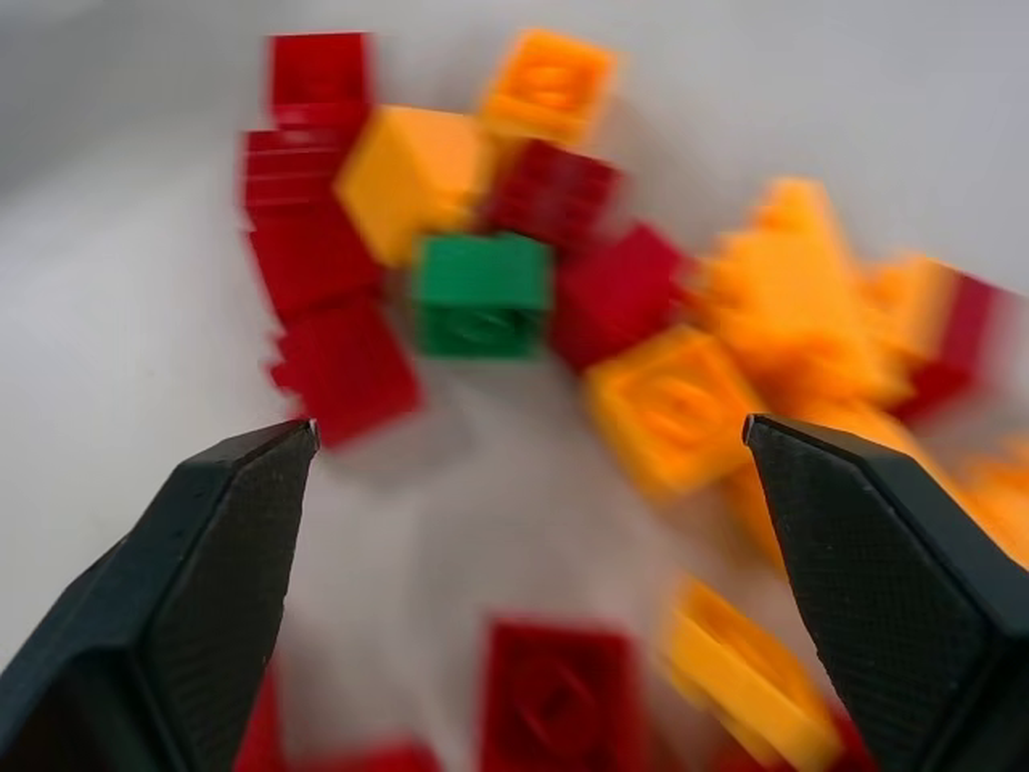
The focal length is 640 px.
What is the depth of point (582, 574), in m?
0.144
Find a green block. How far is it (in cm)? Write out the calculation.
Position in the image: (479, 288)
Edge pixels: (410, 296), (552, 296)
Size in the image = 552 − 410 = 142 px
Real size ≈ 3.2 cm
Depth = focal length × real size ÷ size in the image = 640 × 3.2 ÷ 142 = 14.4 cm
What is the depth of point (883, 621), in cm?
6.9
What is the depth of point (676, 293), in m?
0.151
